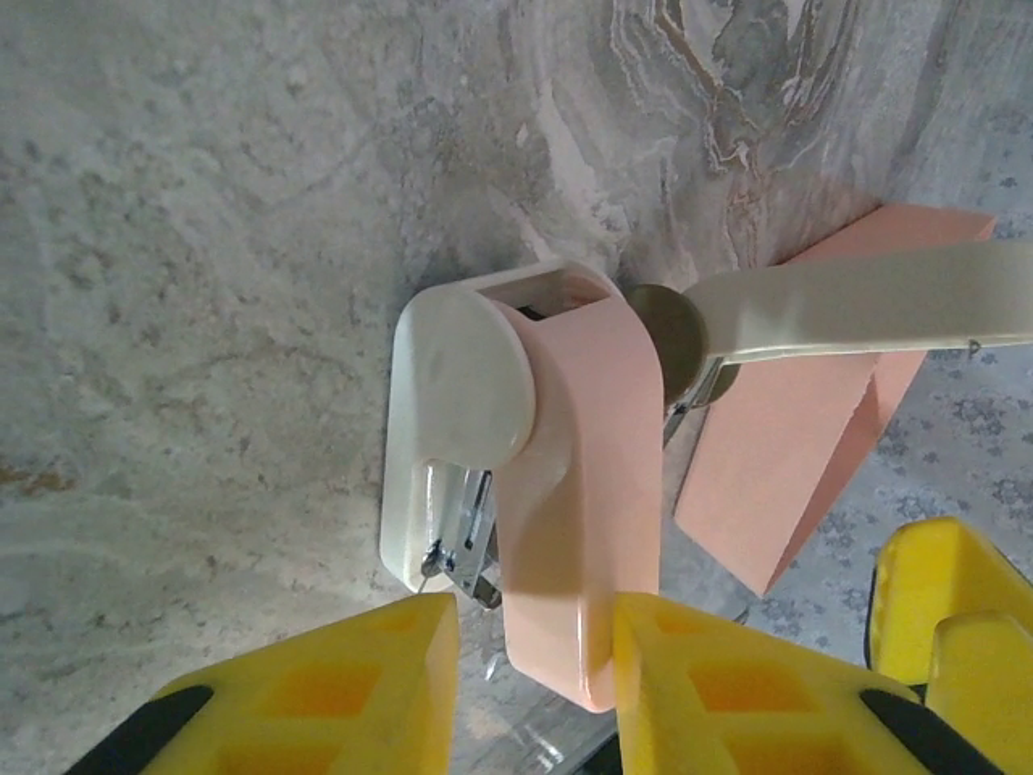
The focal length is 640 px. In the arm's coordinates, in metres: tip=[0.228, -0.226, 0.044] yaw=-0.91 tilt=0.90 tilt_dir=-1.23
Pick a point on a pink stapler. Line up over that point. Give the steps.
Pink stapler: at (522, 467)
Where the gripper would land: (533, 626)
Offset right in the image ≈ 0.007 m
Offset up in the image ≈ 0.022 m
Image right, in the arm's axes = (cos(yaw), sin(yaw)) = (cos(-0.91), sin(-0.91)) = (0.614, -0.790)
Image up, in the arm's axes = (-sin(yaw), cos(yaw)) = (0.790, 0.614)
Move = offset right * image right + offset up * image up = 0.007 * (0.614, -0.790) + 0.022 * (0.790, 0.614) = (0.022, 0.008) m
Goal = tip + move = (0.228, -0.226) + (0.022, 0.008) = (0.250, -0.218) m
Length of the move = sqrt(0.022^2 + 0.008^2) = 0.023 m
Lined up to begin with (within 0.02 m)? 0.023 >= 0.02, so no
